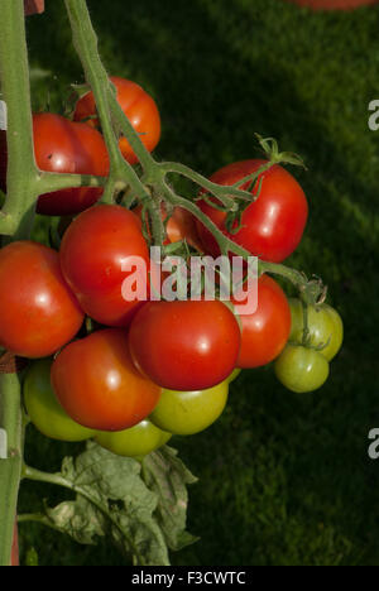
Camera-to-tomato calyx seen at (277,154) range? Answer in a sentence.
The picture puts the tomato calyx seen at (277,154) at a depth of 26.5 in.
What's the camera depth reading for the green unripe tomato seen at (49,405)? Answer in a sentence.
The green unripe tomato seen at (49,405) sits 27.8 in from the camera.
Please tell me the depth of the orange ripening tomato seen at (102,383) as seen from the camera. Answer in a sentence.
From the lens, the orange ripening tomato seen at (102,383) is about 25.6 in away.
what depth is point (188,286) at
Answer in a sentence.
The estimated depth of point (188,286) from the camera is 24.5 in.
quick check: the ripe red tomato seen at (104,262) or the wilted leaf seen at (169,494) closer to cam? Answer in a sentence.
Between the ripe red tomato seen at (104,262) and the wilted leaf seen at (169,494), the lens is nearest to the ripe red tomato.
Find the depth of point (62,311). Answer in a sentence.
The camera sees point (62,311) at a depth of 25.0 in.
